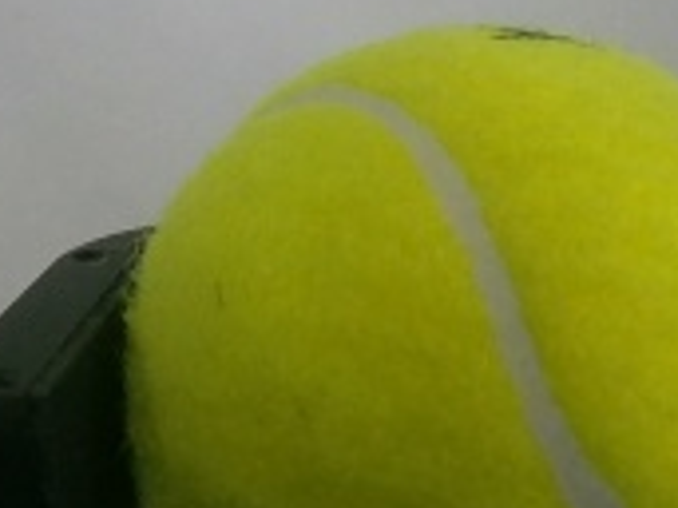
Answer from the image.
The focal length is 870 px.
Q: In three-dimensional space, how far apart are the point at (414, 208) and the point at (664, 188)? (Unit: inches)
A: about 0.8 in
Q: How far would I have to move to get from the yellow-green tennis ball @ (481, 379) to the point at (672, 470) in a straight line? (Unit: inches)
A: about 0.6 in
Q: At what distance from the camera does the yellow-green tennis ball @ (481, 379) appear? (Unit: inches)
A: about 2.5 in
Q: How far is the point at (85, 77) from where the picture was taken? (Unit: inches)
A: about 7.2 in
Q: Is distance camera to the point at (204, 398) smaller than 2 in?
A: nope
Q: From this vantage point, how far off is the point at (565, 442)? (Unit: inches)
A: about 2.4 in
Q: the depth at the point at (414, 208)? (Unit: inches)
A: about 2.6 in
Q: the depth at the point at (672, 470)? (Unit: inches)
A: about 2.4 in
